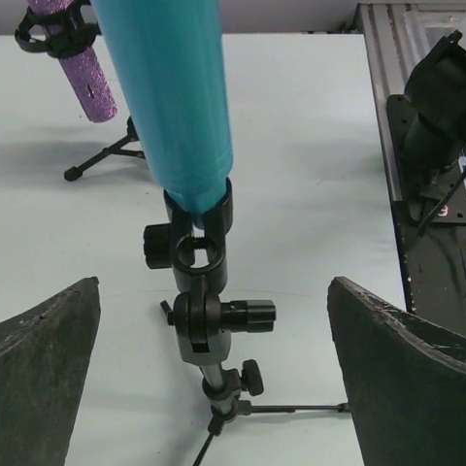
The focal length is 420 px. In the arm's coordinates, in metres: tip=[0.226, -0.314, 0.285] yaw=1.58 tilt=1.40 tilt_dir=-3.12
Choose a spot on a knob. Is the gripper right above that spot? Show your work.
Knob: at (254, 313)
Where the gripper would land: (214, 293)
Offset right in the image ≈ 0.015 m
Offset up in the image ≈ -0.006 m
Image right, in the arm's axes = (cos(yaw), sin(yaw)) = (cos(1.58), sin(1.58)) = (-0.009, 1.000)
Image up, in the arm's axes = (-sin(yaw), cos(yaw)) = (-1.000, -0.009)
Move = offset right × image right + offset up × image up = 0.015 × (-0.009, 1.000) + (-0.006) × (-1.000, -0.009) = (0.006, 0.015) m
New position = tip + move = (0.226, -0.314) + (0.006, 0.015) = (0.232, -0.299) m
Distance to move = √(0.006² + 0.015²) = 0.016 m
Lined up (within 0.02 m)? 0.016 < 0.02, so yes
